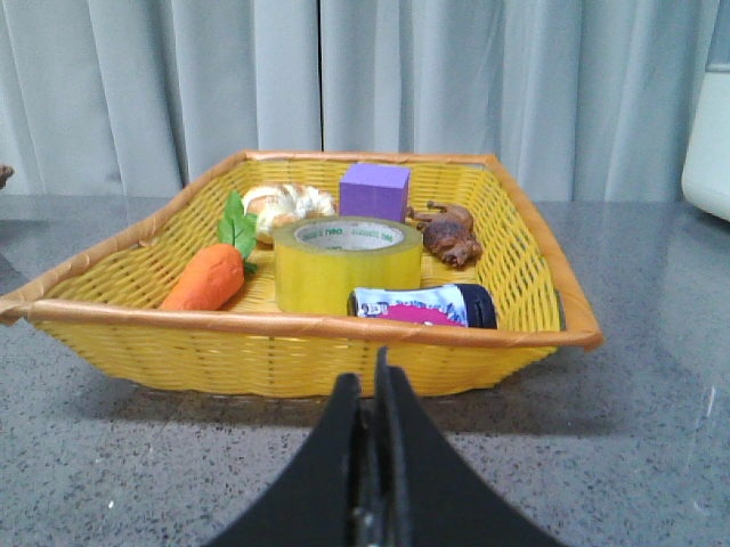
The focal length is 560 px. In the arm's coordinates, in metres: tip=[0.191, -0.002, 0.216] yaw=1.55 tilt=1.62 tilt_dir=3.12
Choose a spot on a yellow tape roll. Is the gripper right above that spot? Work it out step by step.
Yellow tape roll: pixel (325, 256)
Where the gripper would land: below the image
Error right in the image ≈ -0.030 m
Error up in the image ≈ 0.245 m
Image right, in the arm's axes = (cos(yaw), sin(yaw)) = (cos(1.55), sin(1.55)) = (0.021, 1.000)
Image up, in the arm's axes = (-sin(yaw), cos(yaw)) = (-1.000, 0.021)
Move = error right × image right + error up × image up = -0.030 × (0.021, 1.000) + 0.245 × (-1.000, 0.021) = (-0.246, -0.025) m
New position = tip + move = (0.191, -0.002) + (-0.246, -0.025) = (-0.055, -0.027) m
Distance to move = √((-0.246)² + (-0.025)²) = 0.247 m
Lined up (within 0.02 m)? 0.247 ≥ 0.02, so no
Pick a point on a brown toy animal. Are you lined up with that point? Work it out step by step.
Brown toy animal: pixel (447, 228)
Where the gripper would land: below the image
Error right in the image ≈ 0.065 m
Error up in the image ≈ 0.370 m
Image right, in the arm's axes = (cos(yaw), sin(yaw)) = (cos(1.55), sin(1.55)) = (0.021, 1.000)
Image up, in the arm's axes = (-sin(yaw), cos(yaw)) = (-1.000, 0.021)
Move = error right × image right + error up × image up = 0.065 × (0.021, 1.000) + 0.370 × (-1.000, 0.021) = (-0.369, 0.073) m
New position = tip + move = (0.191, -0.002) + (-0.369, 0.073) = (-0.178, 0.071) m
Distance to move = √((-0.369)² + 0.073²) = 0.376 m
Lined up (within 0.02 m)? 0.376 ≥ 0.02, so no
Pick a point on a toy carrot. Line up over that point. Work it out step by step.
Toy carrot: pixel (213, 276)
Where the gripper would land: below the image
Error right in the image ≈ -0.112 m
Error up in the image ≈ 0.268 m
Image right, in the arm's axes = (cos(yaw), sin(yaw)) = (cos(1.55), sin(1.55)) = (0.021, 1.000)
Image up, in the arm's axes = (-sin(yaw), cos(yaw)) = (-1.000, 0.021)
Move = error right × image right + error up × image up = -0.112 × (0.021, 1.000) + 0.268 × (-1.000, 0.021) = (-0.270, -0.106) m
New position = tip + move = (0.191, -0.002) + (-0.270, -0.106) = (-0.079, -0.108) m
Distance to move = √((-0.270)² + (-0.106)²) = 0.290 m
Already lined up (within 0.02 m)? 0.290 ≥ 0.02, so no
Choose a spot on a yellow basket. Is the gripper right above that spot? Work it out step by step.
Yellow basket: pixel (549, 318)
Where the gripper would land: below the image
Error right in the image ≈ 0.091 m
Error up in the image ≈ 0.169 m
Image right, in the arm's axes = (cos(yaw), sin(yaw)) = (cos(1.55), sin(1.55)) = (0.021, 1.000)
Image up, in the arm's axes = (-sin(yaw), cos(yaw)) = (-1.000, 0.021)
Move = error right × image right + error up × image up = 0.091 × (0.021, 1.000) + 0.169 × (-1.000, 0.021) = (-0.167, 0.095) m
New position = tip + move = (0.191, -0.002) + (-0.167, 0.095) = (0.024, 0.093) m
Distance to move = √((-0.167)² + 0.095²) = 0.192 m
Lined up (within 0.02 m)? 0.192 ≥ 0.02, so no
